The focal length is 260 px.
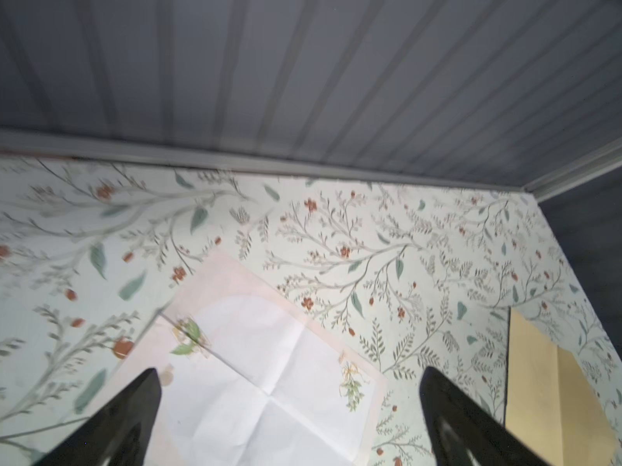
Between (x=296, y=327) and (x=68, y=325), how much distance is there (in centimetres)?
20.8

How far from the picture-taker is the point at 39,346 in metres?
0.190

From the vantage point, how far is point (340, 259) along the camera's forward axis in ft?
1.155

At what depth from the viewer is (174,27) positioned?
0.698 ft

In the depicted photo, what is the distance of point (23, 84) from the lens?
22.1cm

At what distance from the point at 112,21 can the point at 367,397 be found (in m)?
0.412

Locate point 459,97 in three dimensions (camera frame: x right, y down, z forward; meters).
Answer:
(0.193, -0.166, 0.361)

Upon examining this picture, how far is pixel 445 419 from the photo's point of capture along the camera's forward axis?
84 mm

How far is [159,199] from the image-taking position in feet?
0.900

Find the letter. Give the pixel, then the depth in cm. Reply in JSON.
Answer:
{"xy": [264, 384], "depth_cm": 25.5}

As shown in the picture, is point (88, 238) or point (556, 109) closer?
point (88, 238)

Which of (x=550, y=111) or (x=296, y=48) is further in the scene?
(x=550, y=111)

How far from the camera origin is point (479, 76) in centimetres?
33.8

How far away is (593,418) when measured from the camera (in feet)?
1.364

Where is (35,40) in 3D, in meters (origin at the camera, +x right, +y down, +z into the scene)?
(-0.227, -0.148, 0.196)

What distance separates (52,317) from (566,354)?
27.78 inches

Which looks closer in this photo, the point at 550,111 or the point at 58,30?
the point at 58,30

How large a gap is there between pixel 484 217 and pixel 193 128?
539 millimetres
